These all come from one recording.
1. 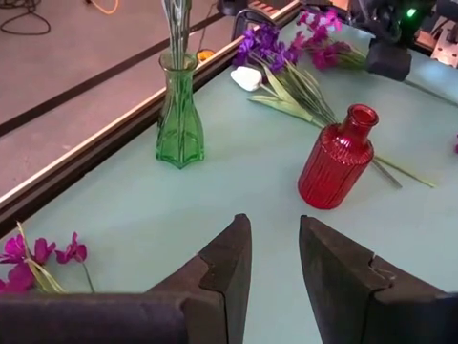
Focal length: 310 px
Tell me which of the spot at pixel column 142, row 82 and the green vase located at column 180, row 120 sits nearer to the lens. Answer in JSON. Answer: {"result": "green vase located at column 180, row 120"}
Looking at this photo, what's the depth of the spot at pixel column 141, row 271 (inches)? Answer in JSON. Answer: {"result_in": 11.8}
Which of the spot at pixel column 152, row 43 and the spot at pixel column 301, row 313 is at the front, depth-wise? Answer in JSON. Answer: {"result": "spot at pixel column 301, row 313"}
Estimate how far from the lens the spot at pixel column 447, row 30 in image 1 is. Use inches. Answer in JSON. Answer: {"result_in": 26.4}
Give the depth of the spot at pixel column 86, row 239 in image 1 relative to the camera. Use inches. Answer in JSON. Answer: {"result_in": 12.3}
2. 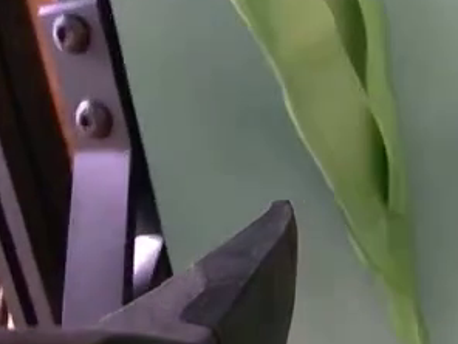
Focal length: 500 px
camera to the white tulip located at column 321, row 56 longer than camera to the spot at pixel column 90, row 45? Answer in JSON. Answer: {"result": false}
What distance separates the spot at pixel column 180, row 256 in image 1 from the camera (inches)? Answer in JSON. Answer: {"result_in": 12.2}
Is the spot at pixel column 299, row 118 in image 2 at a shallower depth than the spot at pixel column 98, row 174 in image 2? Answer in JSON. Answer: {"result": true}
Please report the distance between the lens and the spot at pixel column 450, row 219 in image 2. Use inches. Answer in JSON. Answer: {"result_in": 4.2}
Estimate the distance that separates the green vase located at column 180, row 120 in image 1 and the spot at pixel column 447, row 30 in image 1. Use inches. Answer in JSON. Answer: {"result_in": 27.5}
